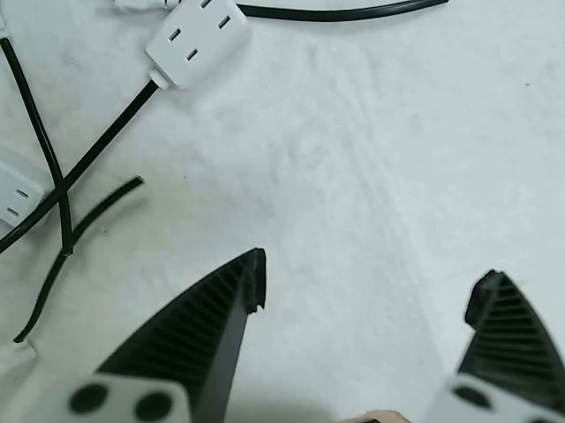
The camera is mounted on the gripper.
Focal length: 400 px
### In terms of depth, which comes first from the camera: pixel (x=496, y=183) or pixel (x=297, y=383)?
pixel (x=496, y=183)

### Pixel (x=420, y=325) is how far from the camera, in cm?
22.6cm

### How much further away from here is pixel (x=385, y=190) than pixel (x=145, y=375), in cm?
13.7cm

### How far is pixel (x=420, y=226) from me, looking through this camera, in cm?
21.7cm

### From this vantage point, how far off is pixel (x=283, y=314), in cm?
23.6cm

